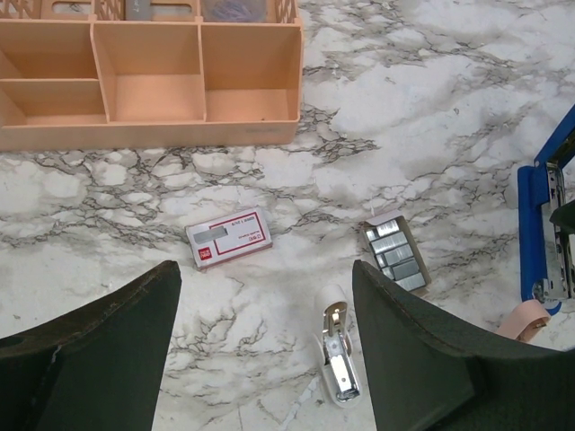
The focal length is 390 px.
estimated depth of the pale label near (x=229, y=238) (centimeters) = 33.3
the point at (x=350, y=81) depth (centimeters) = 41.5
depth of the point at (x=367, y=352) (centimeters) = 12.0
